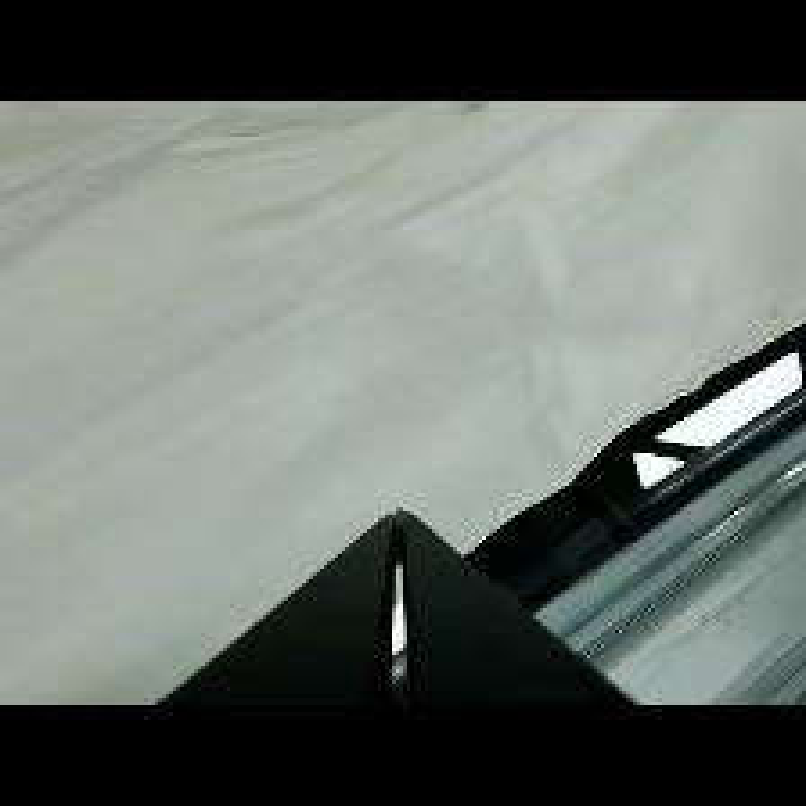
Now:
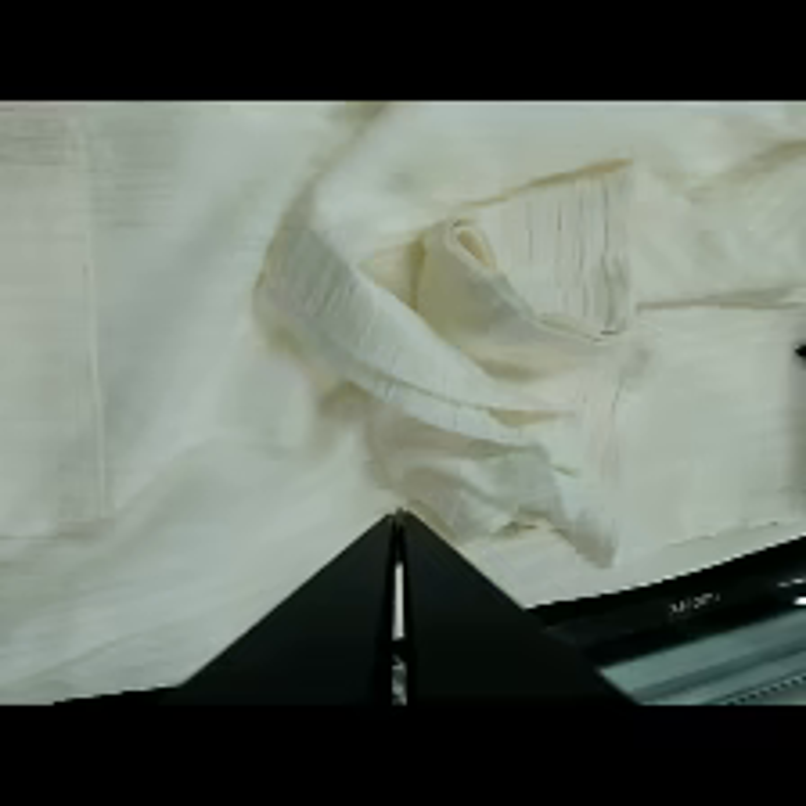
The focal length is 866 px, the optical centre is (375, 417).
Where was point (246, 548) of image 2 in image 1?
out of view
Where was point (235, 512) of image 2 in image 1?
out of view
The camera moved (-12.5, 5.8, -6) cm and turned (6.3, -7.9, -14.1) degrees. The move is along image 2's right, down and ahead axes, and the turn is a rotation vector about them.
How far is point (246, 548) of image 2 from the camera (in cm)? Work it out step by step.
Match in image 1: out of view, so can't triangulate
Estimated depth: about 30.6 cm
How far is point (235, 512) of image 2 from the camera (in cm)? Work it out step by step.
Match in image 1: out of view, so can't triangulate
Estimated depth: about 30.3 cm
